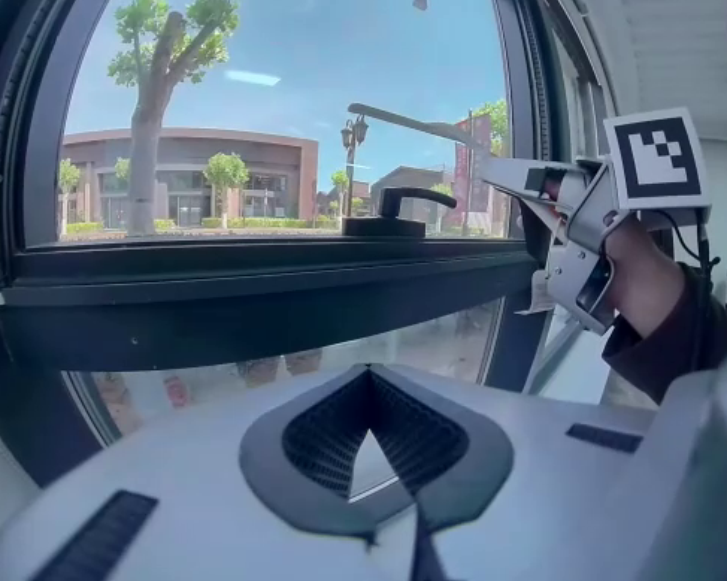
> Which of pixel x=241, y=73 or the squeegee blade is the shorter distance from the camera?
Pixel x=241, y=73, I think.
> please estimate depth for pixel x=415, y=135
Close to 29.3 centimetres.
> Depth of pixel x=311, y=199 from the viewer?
Somewhere near 25.0 centimetres.
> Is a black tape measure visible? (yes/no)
no
